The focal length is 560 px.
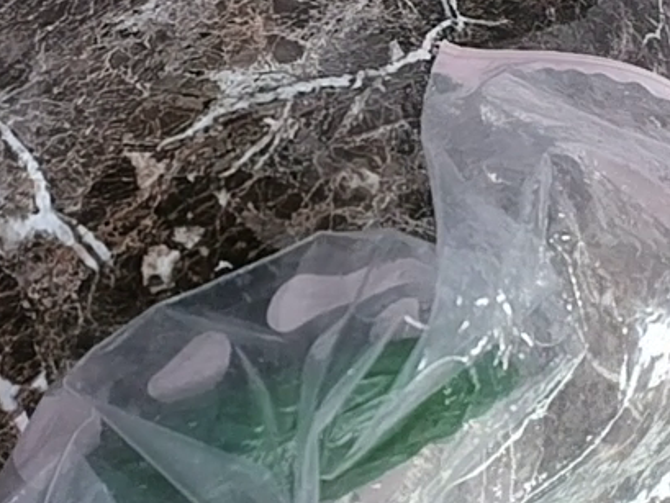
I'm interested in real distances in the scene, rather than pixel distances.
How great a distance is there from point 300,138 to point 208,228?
2.18 inches

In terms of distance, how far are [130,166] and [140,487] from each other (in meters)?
0.11

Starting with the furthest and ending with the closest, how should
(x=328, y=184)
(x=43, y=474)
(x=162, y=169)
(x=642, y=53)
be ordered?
1. (x=642, y=53)
2. (x=328, y=184)
3. (x=162, y=169)
4. (x=43, y=474)

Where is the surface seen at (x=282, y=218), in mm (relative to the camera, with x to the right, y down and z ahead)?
(-19, -12, 207)

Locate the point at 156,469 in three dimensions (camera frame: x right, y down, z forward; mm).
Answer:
(-48, 60, 141)

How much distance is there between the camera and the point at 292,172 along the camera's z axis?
0.705ft

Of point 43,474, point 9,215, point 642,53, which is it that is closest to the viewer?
point 43,474

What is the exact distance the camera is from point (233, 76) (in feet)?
0.71

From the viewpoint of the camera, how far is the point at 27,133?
0.569 ft

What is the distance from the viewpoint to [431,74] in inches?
10.22

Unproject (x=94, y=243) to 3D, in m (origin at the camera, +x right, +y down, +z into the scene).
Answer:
(-0.080, -0.002, 0.174)

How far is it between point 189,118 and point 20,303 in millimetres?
92

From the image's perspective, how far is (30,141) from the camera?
0.17m

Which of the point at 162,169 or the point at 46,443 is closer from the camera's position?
the point at 46,443

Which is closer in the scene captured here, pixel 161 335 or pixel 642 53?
pixel 161 335

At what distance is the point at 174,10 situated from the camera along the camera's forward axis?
214 mm

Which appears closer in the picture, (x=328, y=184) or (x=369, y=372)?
(x=369, y=372)

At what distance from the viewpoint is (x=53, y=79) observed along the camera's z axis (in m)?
0.18

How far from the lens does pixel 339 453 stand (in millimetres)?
141

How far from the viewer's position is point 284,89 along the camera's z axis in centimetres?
22.5

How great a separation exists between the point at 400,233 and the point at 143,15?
0.14 meters

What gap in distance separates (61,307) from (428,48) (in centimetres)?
21.0

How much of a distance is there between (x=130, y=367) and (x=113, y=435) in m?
0.02
